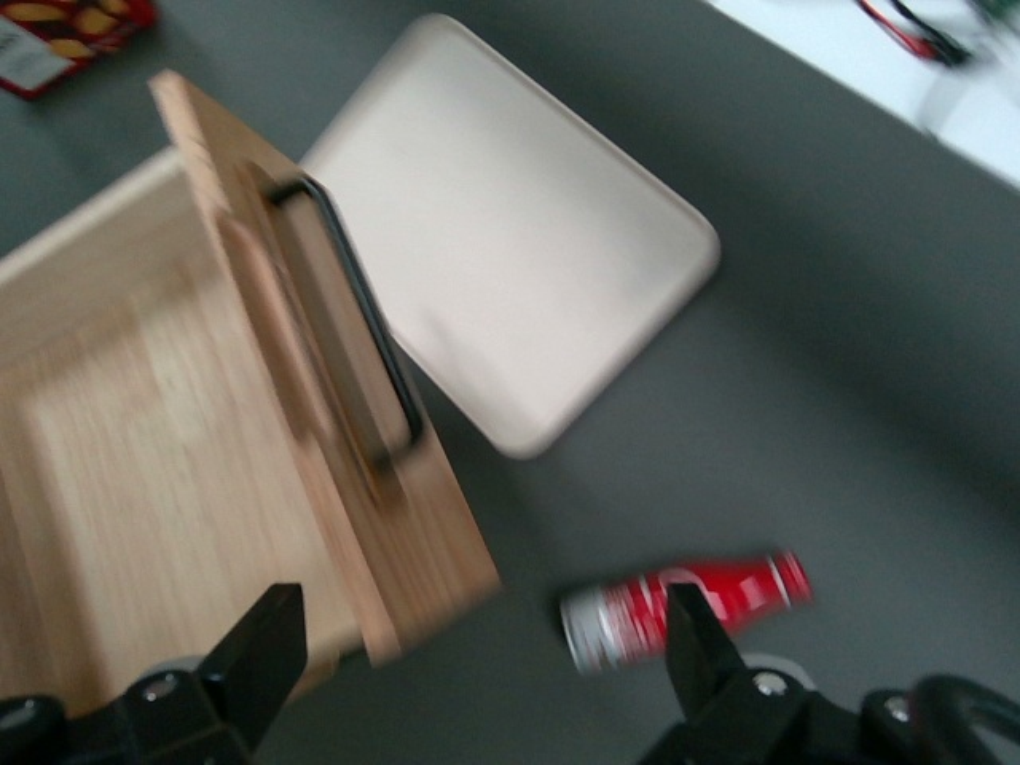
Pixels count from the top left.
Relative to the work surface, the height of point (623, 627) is 36 millimeters.
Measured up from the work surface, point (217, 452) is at 227 millimeters.
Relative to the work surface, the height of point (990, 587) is 0 millimeters.
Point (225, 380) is 225 millimeters above the work surface.
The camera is 534 millimeters above the work surface.
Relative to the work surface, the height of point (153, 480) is 227 millimeters.
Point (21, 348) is 232 millimeters above the work surface.
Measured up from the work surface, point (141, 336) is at 223 millimeters.
